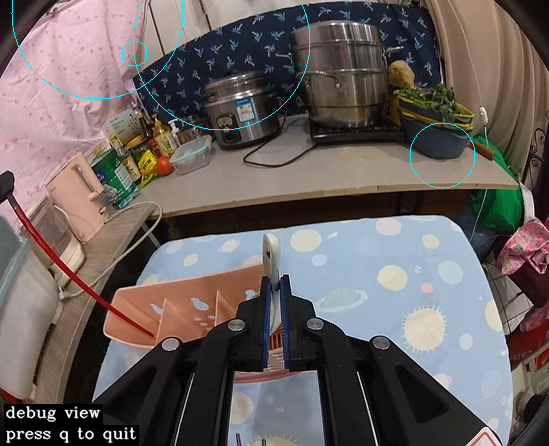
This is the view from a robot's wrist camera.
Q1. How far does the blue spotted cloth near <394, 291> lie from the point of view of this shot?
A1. I'd say 257 millimetres.

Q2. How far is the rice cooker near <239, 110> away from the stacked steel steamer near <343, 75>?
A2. Somewhere around 340 millimetres.

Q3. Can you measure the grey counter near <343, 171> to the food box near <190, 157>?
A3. 472 millimetres or so.

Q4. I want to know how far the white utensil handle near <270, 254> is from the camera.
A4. About 109 millimetres.

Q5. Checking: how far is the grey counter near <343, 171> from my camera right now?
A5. I'd say 456 millimetres.

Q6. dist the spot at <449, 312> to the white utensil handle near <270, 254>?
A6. 277 millimetres

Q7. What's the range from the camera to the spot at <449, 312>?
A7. Maybe 202 millimetres.

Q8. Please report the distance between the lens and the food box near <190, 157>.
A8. Looks like 619 millimetres.

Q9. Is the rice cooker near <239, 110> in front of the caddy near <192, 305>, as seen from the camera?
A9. no

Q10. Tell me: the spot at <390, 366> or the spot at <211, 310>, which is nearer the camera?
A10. The nearer one is the spot at <390, 366>.

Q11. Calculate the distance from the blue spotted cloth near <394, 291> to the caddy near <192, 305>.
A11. I get 260 millimetres.

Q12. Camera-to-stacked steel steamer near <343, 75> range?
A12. Depth: 407 millimetres.

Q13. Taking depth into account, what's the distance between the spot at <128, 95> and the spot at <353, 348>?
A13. approx 1277 millimetres

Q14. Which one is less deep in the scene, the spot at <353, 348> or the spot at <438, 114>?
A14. The spot at <353, 348>, by the look of it.

